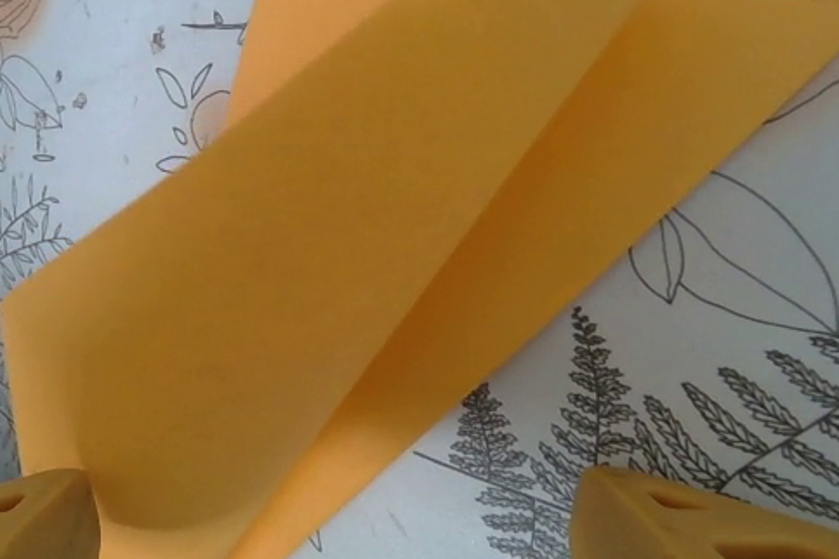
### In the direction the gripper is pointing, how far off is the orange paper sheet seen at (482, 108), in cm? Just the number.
0.8

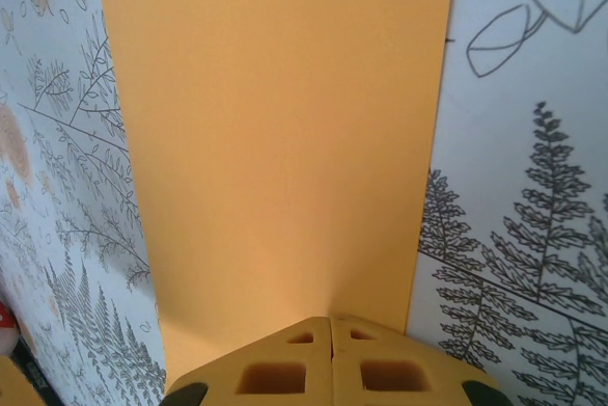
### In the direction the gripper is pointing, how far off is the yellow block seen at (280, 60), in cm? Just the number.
1.3

